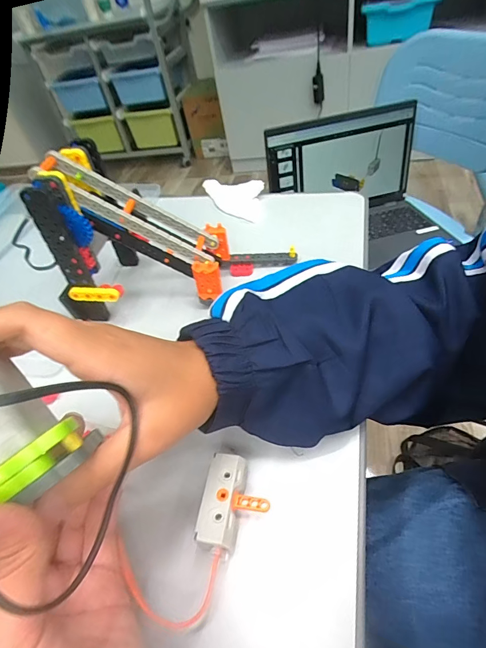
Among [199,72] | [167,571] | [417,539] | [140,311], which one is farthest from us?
[199,72]

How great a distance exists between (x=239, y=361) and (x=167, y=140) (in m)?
2.145

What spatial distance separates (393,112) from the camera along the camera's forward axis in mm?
819

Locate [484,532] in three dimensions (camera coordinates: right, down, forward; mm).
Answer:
(204, 176, 313)

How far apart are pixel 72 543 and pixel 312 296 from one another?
20.7cm

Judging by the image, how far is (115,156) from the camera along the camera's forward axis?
2.165 m

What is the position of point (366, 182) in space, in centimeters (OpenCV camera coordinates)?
(30.3, -34.7, 90.5)

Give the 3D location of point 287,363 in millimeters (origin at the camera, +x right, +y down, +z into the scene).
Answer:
(27, 24, 225)

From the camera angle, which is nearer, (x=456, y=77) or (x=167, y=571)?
(x=167, y=571)

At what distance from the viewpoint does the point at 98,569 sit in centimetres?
18.3

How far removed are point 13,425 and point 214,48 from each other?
1.957 metres

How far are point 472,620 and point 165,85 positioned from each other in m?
2.202

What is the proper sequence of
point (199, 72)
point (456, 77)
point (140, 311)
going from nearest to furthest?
point (140, 311) < point (456, 77) < point (199, 72)

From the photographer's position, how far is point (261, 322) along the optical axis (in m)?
0.233

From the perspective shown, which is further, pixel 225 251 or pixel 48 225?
pixel 225 251

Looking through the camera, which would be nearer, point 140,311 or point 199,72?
point 140,311

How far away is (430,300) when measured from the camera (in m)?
0.266

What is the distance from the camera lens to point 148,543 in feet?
0.804

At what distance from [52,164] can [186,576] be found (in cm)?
35.0

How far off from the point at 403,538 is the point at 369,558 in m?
0.035

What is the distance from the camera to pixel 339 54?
1.477 m

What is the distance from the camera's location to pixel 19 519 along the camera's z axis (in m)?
0.135

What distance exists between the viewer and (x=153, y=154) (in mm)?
2144
